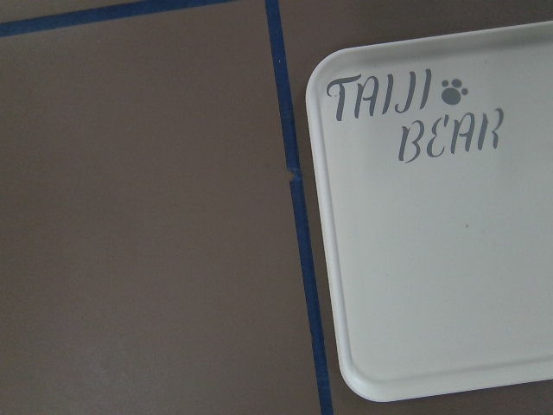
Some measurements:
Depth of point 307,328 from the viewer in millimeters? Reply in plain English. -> About 319 mm.
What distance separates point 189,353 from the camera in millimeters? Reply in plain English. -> Looks like 322 mm.
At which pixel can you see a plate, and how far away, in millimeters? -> 449,260, 312 mm
